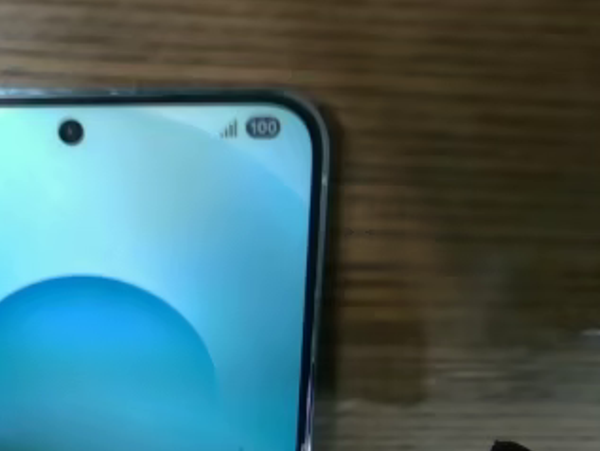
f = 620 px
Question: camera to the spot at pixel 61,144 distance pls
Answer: approximately 8.5cm

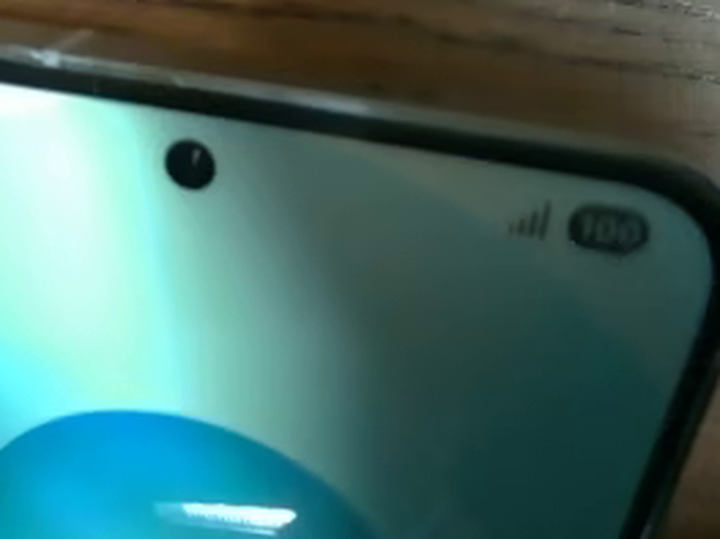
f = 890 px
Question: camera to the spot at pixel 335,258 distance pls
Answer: approximately 7.1cm

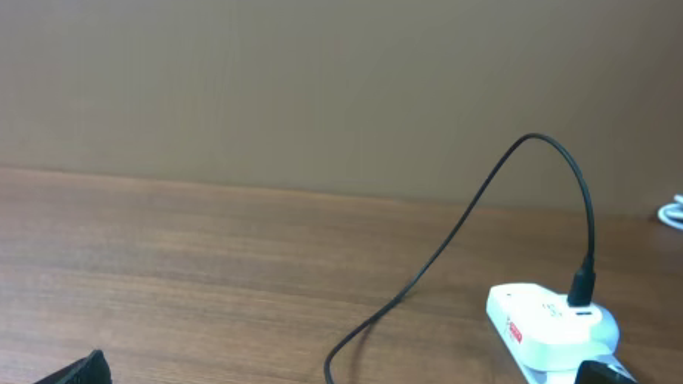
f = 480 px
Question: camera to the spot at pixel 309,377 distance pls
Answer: approximately 33.9cm

